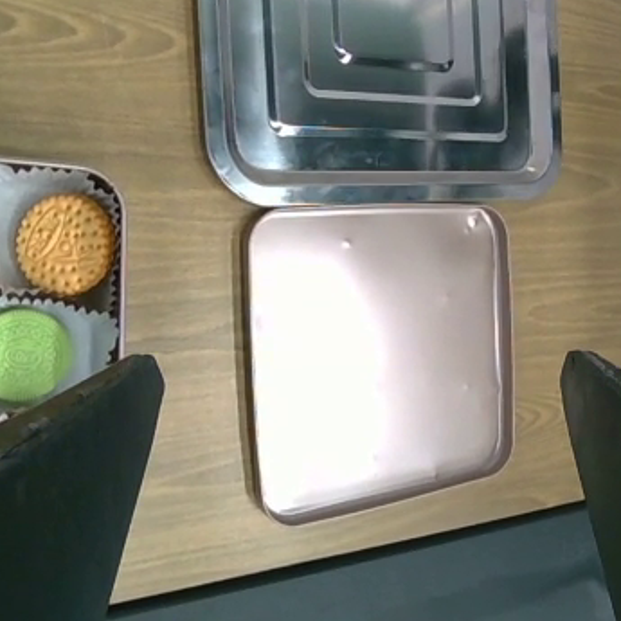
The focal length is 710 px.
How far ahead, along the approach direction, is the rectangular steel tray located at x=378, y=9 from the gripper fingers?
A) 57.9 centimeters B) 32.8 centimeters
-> B) 32.8 centimeters
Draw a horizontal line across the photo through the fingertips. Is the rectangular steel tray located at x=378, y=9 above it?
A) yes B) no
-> A) yes
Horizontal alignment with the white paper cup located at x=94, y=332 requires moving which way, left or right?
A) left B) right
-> A) left
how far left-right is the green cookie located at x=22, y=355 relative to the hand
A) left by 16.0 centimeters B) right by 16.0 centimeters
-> A) left by 16.0 centimeters
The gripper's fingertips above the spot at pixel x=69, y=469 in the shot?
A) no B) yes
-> B) yes
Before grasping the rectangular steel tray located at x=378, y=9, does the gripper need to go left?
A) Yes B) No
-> B) No
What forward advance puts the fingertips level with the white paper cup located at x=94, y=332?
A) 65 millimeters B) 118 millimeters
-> B) 118 millimeters
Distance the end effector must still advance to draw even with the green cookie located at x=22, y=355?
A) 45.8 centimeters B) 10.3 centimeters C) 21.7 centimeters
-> B) 10.3 centimeters
